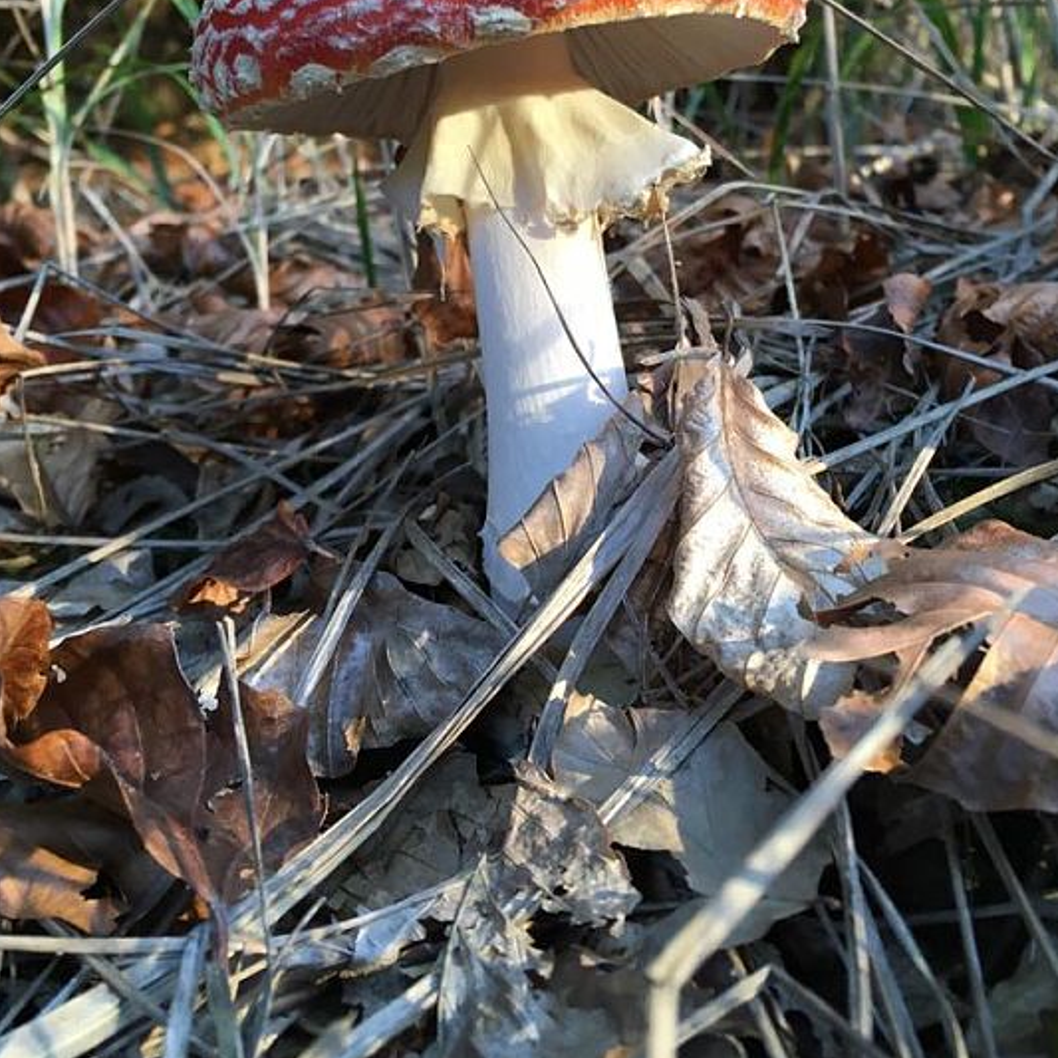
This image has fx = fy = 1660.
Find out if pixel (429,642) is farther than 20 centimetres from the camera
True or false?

True.

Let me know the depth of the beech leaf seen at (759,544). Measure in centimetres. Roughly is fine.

Maybe 26 centimetres.

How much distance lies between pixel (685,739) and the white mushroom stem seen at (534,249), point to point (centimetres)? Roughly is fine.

It comes to 10 centimetres.

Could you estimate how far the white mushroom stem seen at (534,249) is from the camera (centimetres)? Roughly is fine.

Roughly 31 centimetres.

